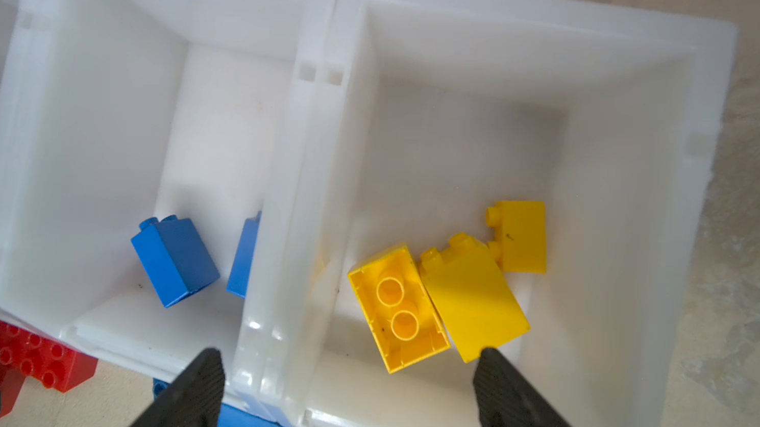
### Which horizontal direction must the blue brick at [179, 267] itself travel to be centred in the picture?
right

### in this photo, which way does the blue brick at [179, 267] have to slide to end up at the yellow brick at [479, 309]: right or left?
right

